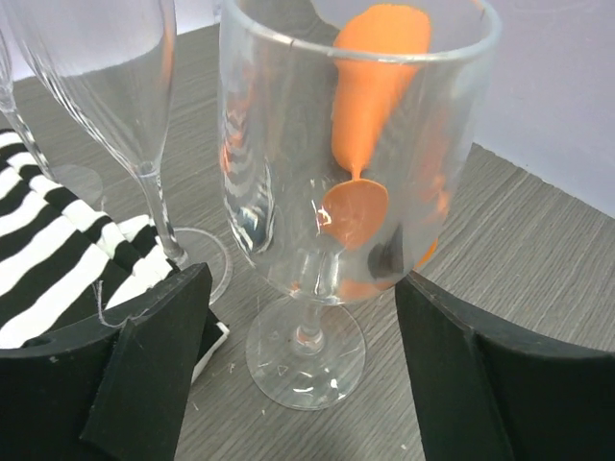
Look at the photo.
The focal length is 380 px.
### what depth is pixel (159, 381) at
0.10 m

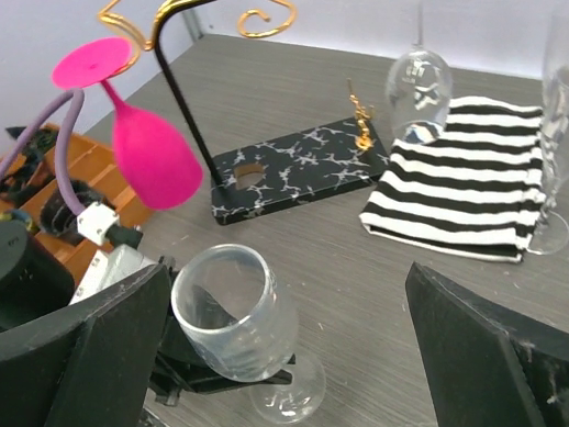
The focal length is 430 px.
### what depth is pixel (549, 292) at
0.45 m

